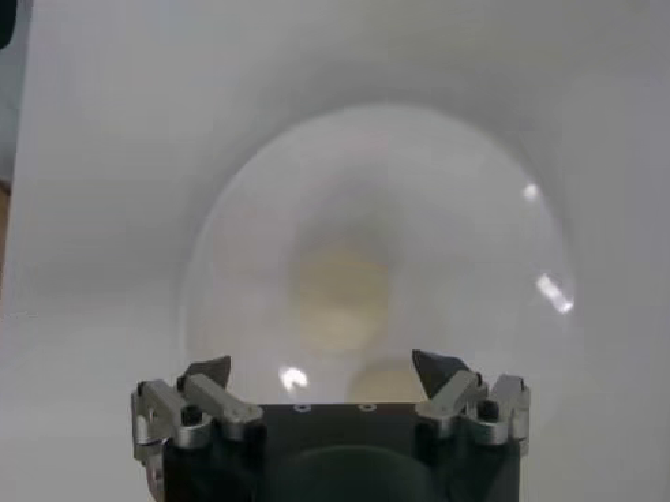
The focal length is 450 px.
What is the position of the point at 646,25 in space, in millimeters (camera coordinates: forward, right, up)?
(428, 280, 204)

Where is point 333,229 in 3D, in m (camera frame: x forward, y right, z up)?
(0.353, -0.002, 0.016)

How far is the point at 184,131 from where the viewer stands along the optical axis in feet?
1.06

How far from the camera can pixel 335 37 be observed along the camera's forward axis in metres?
0.35

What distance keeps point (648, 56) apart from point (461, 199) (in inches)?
9.17

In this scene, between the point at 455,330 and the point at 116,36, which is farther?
the point at 455,330

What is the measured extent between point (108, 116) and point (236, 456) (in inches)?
10.53

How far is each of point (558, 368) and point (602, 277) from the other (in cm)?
9.5

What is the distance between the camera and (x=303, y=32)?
1.133 feet

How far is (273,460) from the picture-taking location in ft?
0.45

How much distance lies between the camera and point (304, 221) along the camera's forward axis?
346 millimetres

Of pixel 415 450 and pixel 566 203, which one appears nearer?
pixel 415 450

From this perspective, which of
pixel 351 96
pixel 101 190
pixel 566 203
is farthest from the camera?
pixel 566 203

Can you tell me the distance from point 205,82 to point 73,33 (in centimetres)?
9.5

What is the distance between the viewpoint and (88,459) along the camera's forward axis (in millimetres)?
312

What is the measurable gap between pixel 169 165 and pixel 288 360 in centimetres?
17.2

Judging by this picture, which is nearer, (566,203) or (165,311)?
(165,311)

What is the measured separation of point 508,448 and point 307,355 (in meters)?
0.22

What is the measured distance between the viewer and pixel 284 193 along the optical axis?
0.34m

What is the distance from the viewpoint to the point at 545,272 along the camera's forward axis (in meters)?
0.40

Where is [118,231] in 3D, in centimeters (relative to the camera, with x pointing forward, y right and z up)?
(31.3, -15.6, 1.4)

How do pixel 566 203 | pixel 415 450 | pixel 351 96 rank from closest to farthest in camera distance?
pixel 415 450, pixel 351 96, pixel 566 203

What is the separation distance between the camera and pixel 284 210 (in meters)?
0.34
